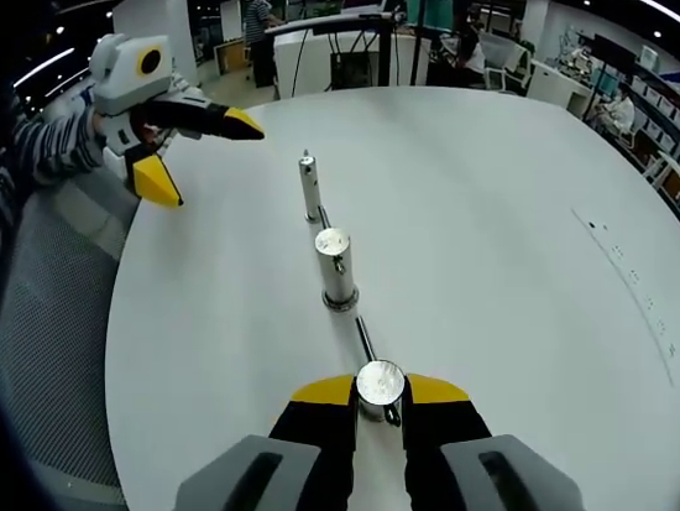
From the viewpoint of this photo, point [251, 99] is 2.543 metres away.
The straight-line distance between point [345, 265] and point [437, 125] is 0.345 metres.
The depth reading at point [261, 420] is 0.141 metres.
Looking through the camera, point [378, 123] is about 0.371 metres away.
